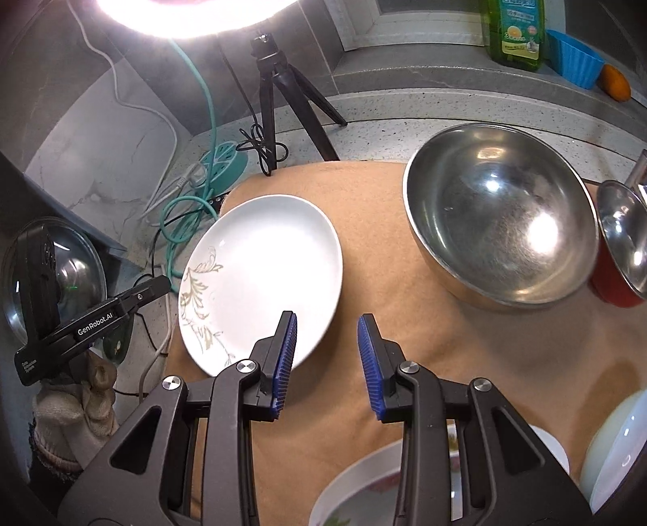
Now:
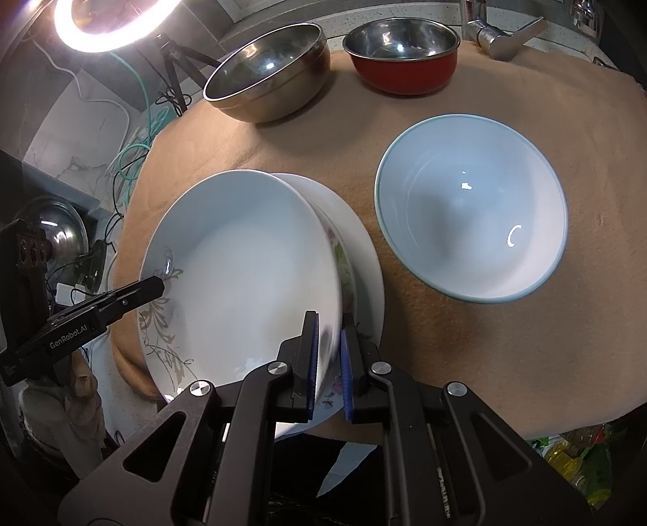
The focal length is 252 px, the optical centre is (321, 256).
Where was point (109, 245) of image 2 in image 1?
[139, 316]
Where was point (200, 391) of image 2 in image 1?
on the gripper
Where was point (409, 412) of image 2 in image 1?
on the gripper
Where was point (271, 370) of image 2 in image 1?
on the gripper
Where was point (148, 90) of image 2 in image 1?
[209, 110]
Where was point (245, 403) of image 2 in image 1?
on the gripper
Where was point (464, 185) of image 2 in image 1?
out of view
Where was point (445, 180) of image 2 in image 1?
out of view
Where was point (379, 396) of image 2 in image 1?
on the gripper
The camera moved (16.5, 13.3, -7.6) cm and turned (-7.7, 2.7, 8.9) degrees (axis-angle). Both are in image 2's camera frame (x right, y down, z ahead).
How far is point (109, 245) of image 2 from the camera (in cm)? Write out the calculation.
Match in image 1: (139, 316)
Lens distortion: too large to triangulate
Depth by eye ≈ 42.0 cm
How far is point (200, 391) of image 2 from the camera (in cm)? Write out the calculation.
Match in image 1: it moves with the camera, so can't triangulate
Depth by eye ≈ 6.4 cm
